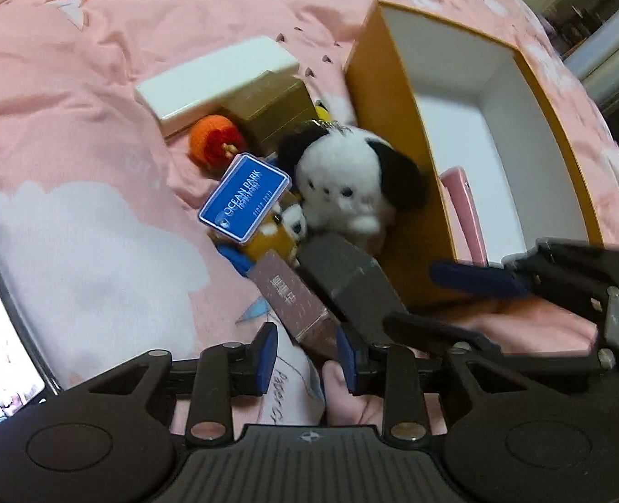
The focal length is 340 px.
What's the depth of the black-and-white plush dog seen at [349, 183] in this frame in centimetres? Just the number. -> 22
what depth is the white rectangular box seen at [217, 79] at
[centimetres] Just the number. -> 27
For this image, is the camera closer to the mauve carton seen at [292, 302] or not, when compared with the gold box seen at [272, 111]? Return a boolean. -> True
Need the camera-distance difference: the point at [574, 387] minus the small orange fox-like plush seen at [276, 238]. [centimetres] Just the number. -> -13
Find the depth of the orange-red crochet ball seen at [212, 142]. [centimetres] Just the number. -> 24
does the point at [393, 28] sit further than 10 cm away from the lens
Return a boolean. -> True
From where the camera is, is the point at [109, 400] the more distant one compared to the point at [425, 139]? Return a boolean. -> False
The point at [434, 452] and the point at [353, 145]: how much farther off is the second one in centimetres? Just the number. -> 17
